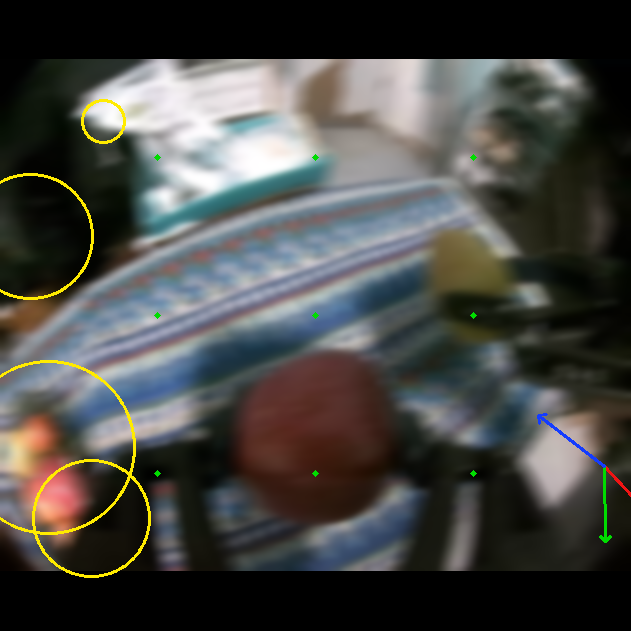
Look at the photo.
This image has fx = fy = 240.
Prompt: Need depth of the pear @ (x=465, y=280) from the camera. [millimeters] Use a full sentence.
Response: Seen from the camera, the pear @ (x=465, y=280) lies at a depth of 121 millimetres.

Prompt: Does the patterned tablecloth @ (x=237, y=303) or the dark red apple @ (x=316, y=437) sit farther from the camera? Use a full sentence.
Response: Of the two, the patterned tablecloth @ (x=237, y=303) and the dark red apple @ (x=316, y=437), the farther is the patterned tablecloth.

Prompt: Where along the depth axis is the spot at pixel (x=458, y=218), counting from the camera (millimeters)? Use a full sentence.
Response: The depth of the spot at pixel (x=458, y=218) is 306 millimetres.

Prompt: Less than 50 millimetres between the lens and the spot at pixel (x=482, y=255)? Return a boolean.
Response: false

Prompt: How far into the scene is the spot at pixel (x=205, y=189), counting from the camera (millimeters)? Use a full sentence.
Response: Along the camera's viewing axis, the spot at pixel (x=205, y=189) is 340 millimetres out.

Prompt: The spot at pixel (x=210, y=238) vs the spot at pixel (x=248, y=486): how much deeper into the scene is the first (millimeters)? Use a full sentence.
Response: From the viewpoint, the spot at pixel (x=210, y=238) is farther than the spot at pixel (x=248, y=486) by approximately 165 millimetres.

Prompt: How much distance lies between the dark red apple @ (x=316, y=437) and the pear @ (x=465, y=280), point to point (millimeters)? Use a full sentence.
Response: The Euclidean distance from the dark red apple @ (x=316, y=437) to the pear @ (x=465, y=280) measures 120 millimetres.

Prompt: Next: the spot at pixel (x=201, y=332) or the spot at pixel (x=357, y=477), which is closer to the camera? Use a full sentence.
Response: For the spot at pixel (x=201, y=332) versus the spot at pixel (x=357, y=477), closer to the camera is the spot at pixel (x=357, y=477).

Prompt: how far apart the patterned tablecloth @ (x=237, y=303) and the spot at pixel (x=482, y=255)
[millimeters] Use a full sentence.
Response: The 3D distance between the patterned tablecloth @ (x=237, y=303) and the spot at pixel (x=482, y=255) comes to 212 millimetres.

